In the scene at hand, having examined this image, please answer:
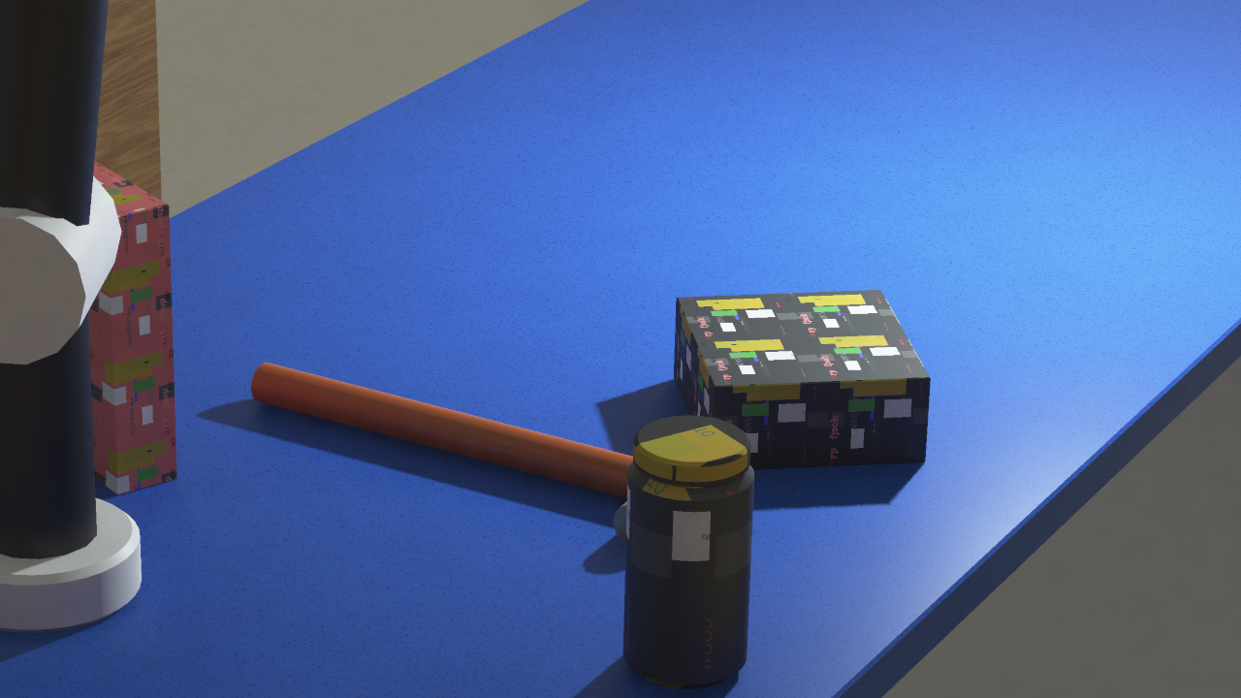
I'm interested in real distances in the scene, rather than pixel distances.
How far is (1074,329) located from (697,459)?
573 millimetres

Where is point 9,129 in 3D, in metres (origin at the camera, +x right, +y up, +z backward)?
(-0.314, 0.113, -1.844)

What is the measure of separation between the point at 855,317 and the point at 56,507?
21.35 inches

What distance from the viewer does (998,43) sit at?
113.56 inches

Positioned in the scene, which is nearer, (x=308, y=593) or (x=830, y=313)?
(x=308, y=593)

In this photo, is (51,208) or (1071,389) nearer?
(51,208)

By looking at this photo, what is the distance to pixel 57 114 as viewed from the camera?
184.3cm

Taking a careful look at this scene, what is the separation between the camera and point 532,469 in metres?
2.122

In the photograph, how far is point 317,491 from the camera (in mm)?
2106

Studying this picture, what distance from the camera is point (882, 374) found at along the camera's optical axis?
2.142 metres

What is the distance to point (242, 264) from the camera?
2423mm

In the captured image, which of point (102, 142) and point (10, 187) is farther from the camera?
point (102, 142)

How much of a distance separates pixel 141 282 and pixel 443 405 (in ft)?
0.808

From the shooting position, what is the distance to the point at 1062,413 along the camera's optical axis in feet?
7.322

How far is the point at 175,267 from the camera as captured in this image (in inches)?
95.10

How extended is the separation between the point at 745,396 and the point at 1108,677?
1.497 meters

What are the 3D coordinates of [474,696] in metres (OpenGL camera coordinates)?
(-0.077, -0.183, -1.887)
